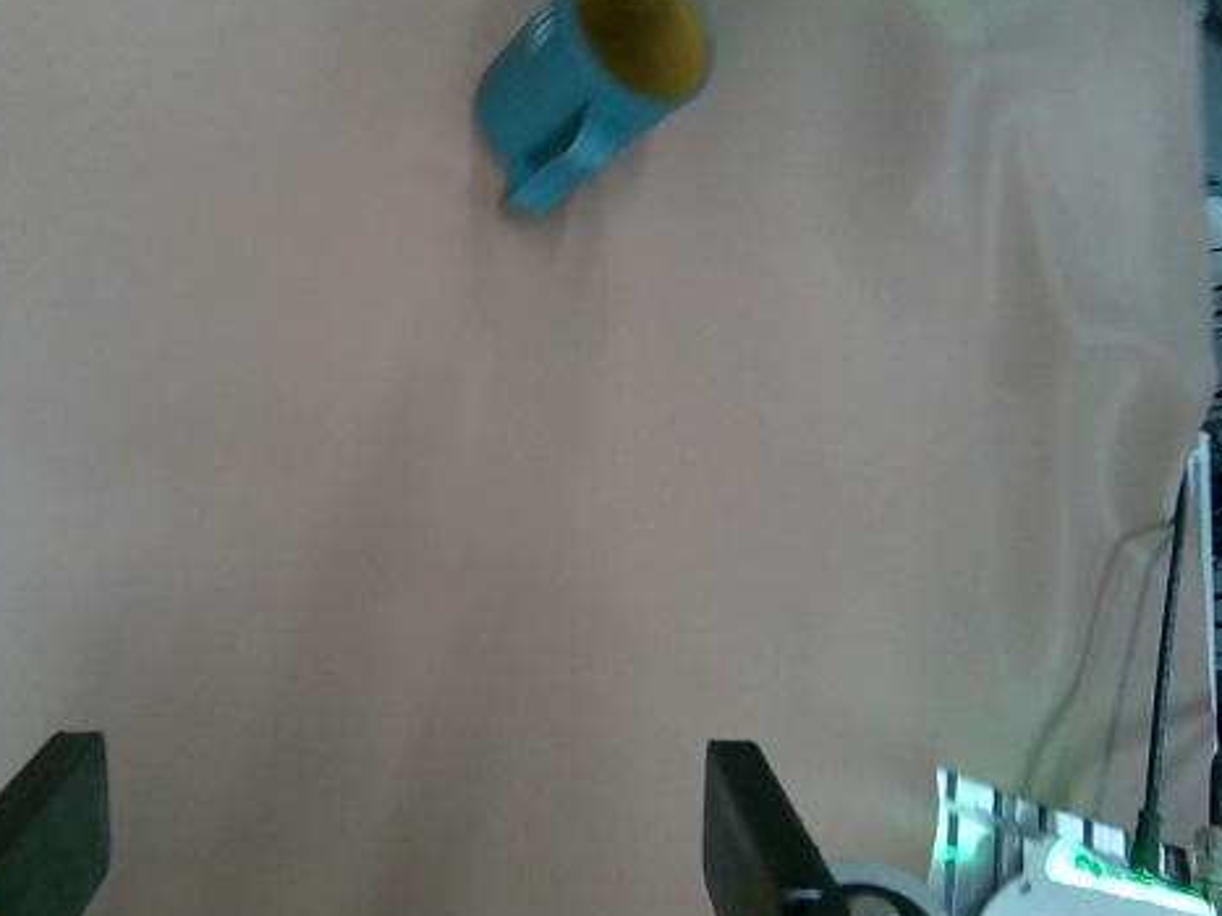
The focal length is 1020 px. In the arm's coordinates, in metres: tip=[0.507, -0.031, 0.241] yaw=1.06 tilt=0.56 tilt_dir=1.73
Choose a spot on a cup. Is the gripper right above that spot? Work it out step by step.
Cup: pixel (613, 53)
Going straight down, the gripper lands at: (161, 689)
Gap right in the picture ~ 0.166 m
Gap up in the picture ~ 0.266 m
Picture right, in the arm's axes = (cos(yaw), sin(yaw)) = (cos(1.06), sin(1.06)) = (0.489, 0.872)
Picture up, in the arm's axes = (-sin(yaw), cos(yaw)) = (-0.872, 0.489)
Move = gap right * picture right + gap up * picture up = 0.166 * (0.489, 0.872) + 0.266 * (-0.872, 0.489) = (-0.151, 0.275) m
Goal = tip + move = (0.507, -0.031) + (-0.151, 0.275) = (0.356, 0.244) m
Length of the move = sqrt((-0.151)**2 + 0.275**2) = 0.314 m
Lined up (within 0.02 m)? 0.314 >= 0.02, so no
